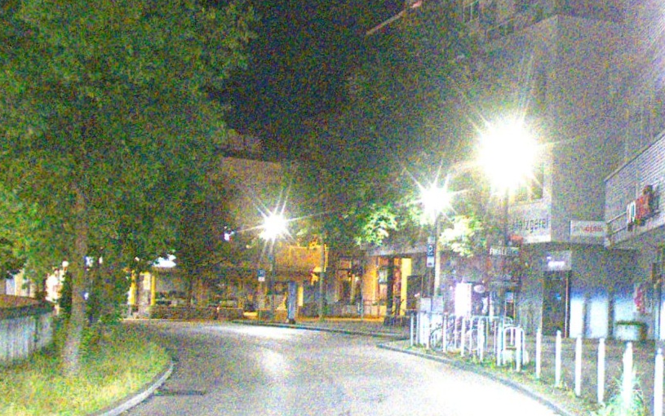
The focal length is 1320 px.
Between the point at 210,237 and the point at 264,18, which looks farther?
the point at 210,237

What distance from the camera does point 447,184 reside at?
46.7 metres

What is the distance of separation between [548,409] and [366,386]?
18.9ft

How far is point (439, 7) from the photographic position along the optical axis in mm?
48768

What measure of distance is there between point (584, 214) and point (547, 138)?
2.97 metres

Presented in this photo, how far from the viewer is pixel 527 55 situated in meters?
48.9

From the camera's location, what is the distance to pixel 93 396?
1893cm

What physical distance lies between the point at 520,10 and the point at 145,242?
25903mm

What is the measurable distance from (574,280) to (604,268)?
123 cm

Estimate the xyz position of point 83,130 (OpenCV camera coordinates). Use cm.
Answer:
(-428, -127, 2383)

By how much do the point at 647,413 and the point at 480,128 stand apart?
30.5 meters

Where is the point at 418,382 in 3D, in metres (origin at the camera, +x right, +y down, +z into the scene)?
(1.59, 3.09, 24.36)

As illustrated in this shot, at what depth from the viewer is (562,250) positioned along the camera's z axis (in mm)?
47368

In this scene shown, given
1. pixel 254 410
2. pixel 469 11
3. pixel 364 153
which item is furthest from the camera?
pixel 469 11

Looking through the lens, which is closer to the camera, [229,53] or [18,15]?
[18,15]

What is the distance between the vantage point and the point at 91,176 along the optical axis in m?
21.7

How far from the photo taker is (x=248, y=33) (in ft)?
76.0

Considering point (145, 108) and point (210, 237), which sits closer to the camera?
point (145, 108)

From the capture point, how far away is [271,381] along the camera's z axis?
24.5 meters

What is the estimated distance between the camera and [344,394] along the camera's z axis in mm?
21606

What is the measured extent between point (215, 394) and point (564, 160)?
2707 cm

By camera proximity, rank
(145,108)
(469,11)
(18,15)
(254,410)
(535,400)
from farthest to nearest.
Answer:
1. (469,11)
2. (145,108)
3. (535,400)
4. (254,410)
5. (18,15)

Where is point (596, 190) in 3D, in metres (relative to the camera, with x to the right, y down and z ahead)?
(9.44, -0.64, 46.62)
